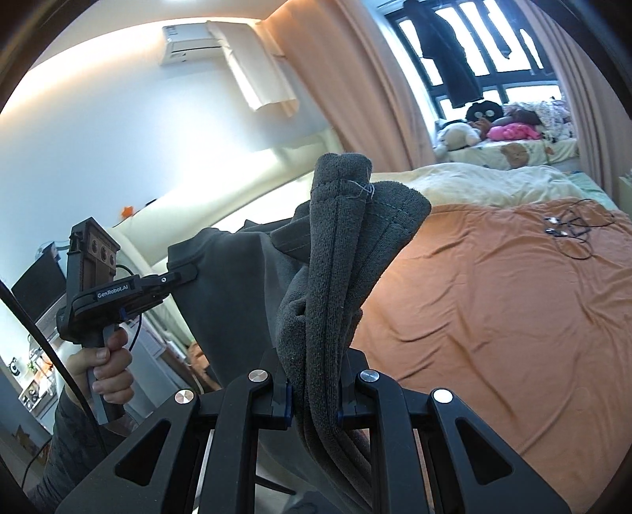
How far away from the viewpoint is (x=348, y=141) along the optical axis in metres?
1.54

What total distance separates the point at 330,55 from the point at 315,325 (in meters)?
1.75

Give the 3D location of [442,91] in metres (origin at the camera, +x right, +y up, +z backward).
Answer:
(0.936, 1.288, -1.325)

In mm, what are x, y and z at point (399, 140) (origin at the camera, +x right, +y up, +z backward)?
(530, 793, -1360)

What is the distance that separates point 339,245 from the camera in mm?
82

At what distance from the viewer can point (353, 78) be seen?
122.4cm

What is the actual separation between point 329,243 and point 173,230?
44.14 inches

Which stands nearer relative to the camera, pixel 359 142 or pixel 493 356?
pixel 493 356

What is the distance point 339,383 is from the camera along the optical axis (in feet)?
0.26

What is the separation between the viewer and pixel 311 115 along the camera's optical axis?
1.56 metres

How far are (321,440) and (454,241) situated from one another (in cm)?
84.5

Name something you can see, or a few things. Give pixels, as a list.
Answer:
- grey garment [237, 285]

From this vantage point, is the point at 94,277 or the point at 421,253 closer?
the point at 94,277

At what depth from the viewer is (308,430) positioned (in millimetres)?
82

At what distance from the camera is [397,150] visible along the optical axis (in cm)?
139.0

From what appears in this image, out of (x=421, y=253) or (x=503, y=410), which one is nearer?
(x=503, y=410)

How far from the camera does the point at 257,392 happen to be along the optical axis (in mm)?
74

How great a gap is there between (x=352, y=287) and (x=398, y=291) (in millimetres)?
650
